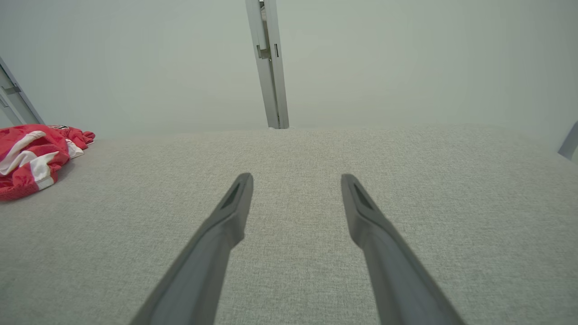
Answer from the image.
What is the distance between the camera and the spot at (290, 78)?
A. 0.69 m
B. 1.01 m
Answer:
A. 0.69 m
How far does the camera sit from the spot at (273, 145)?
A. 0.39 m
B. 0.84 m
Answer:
A. 0.39 m
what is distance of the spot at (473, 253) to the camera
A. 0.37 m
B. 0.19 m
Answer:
B. 0.19 m
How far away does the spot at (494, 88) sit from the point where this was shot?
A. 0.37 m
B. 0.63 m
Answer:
B. 0.63 m
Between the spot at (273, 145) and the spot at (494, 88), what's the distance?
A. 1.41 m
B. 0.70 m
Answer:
B. 0.70 m
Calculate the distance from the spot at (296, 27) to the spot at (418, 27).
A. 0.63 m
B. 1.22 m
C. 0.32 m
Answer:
C. 0.32 m
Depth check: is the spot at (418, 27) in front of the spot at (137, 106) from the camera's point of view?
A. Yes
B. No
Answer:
A. Yes
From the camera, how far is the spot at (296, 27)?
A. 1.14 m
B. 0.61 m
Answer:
B. 0.61 m
